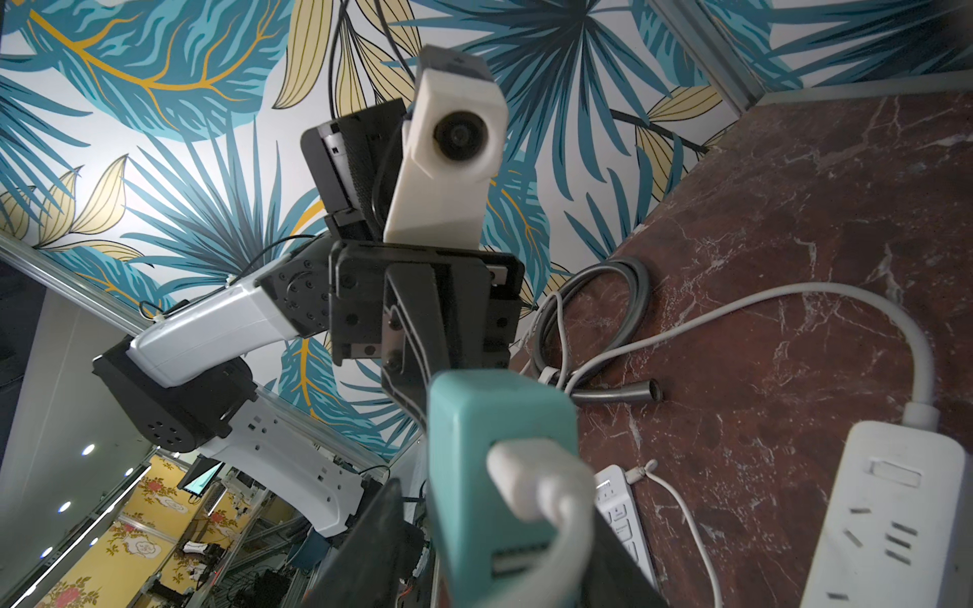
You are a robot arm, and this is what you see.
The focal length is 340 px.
<question>Using clock directions with 12 straight ahead, is the power strip at column 873, row 516 nearer 9 o'clock or 3 o'clock for someone behind the camera facing the same way? Answer in JSON.</question>
<answer>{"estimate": "3 o'clock"}</answer>
<question>Suppose a half-photo thumbnail must include the power strip at column 873, row 516. Which half, right or left, should it show? Answer in JSON.</question>
<answer>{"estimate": "right"}</answer>
